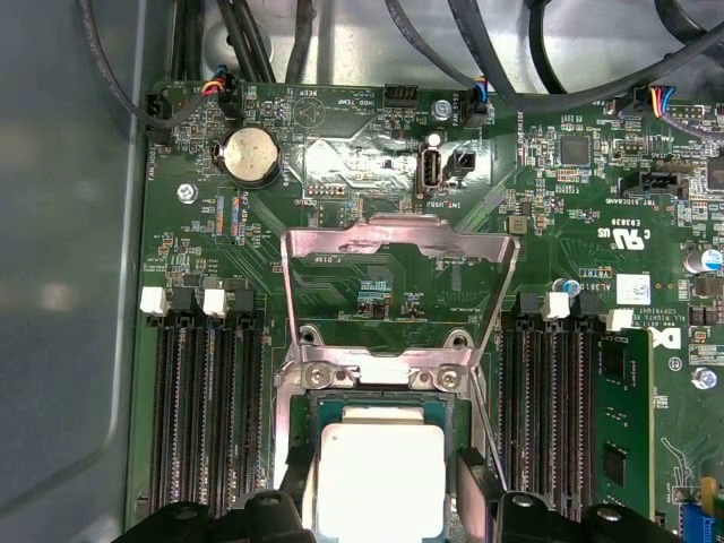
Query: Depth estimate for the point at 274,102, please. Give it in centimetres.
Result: 17.0 cm.
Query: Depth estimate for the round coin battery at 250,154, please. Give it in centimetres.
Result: 16.2 cm.
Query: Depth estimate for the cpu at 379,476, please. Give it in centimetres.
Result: 14.9 cm.
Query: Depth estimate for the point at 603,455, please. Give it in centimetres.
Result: 15.2 cm.
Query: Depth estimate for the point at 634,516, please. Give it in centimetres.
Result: 9.9 cm.
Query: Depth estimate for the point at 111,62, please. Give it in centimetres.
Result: 14.6 cm.
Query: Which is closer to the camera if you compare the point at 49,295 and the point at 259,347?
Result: The point at 49,295.
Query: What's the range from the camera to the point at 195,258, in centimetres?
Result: 16.5 cm.
